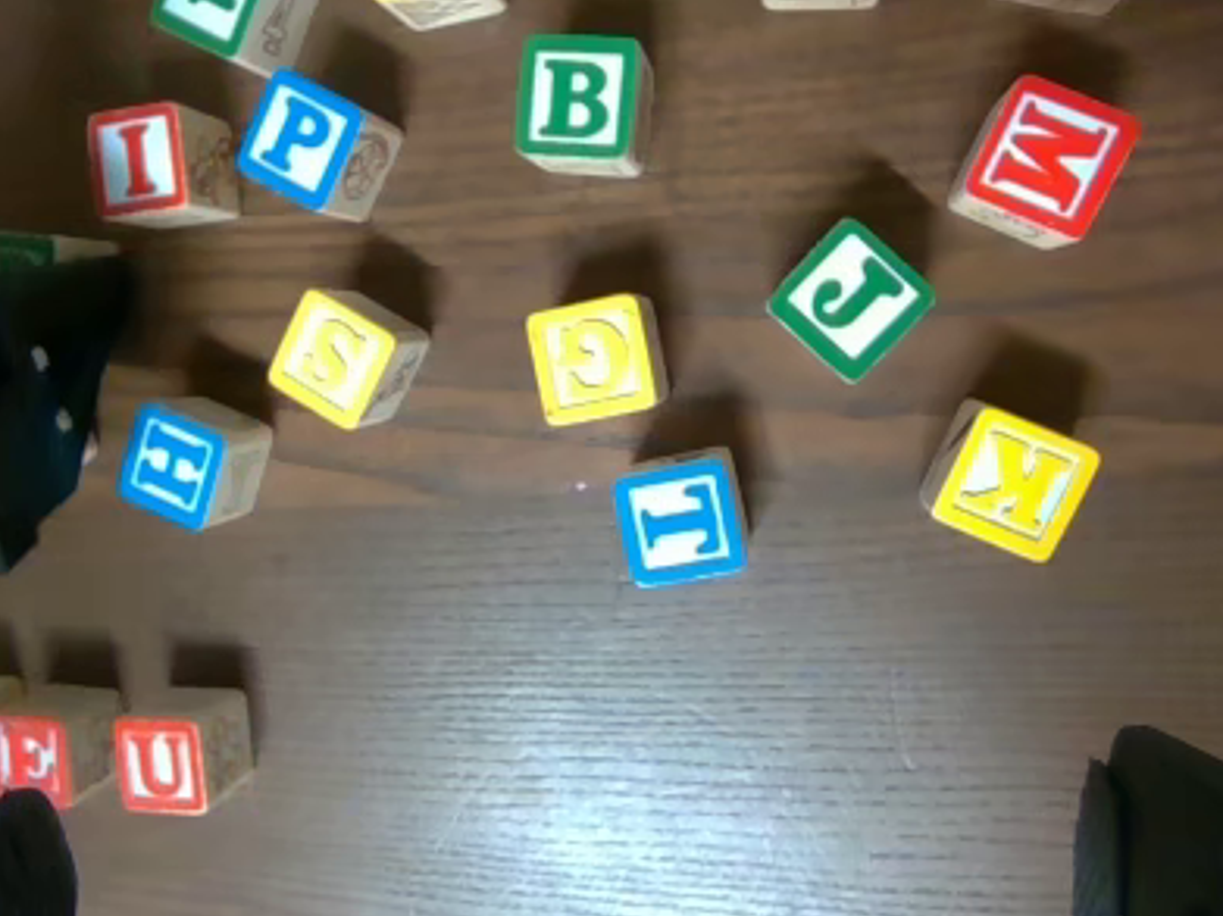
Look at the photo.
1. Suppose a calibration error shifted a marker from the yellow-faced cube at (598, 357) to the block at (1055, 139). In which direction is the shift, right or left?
right
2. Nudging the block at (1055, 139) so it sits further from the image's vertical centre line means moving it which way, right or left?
right
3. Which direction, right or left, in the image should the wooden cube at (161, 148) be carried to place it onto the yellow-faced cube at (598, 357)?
right
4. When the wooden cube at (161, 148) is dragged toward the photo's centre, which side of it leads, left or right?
right
